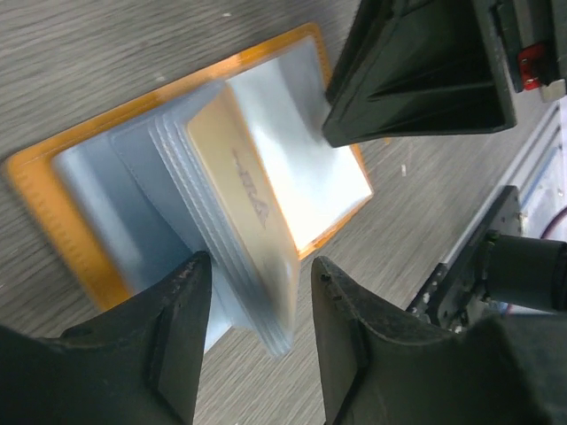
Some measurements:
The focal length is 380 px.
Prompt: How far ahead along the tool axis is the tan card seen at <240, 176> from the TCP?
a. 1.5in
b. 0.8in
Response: b

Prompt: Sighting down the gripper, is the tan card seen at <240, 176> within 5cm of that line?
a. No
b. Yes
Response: b

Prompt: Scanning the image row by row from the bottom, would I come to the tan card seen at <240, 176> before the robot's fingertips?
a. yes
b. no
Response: b

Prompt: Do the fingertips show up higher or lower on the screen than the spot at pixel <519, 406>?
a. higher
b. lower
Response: a

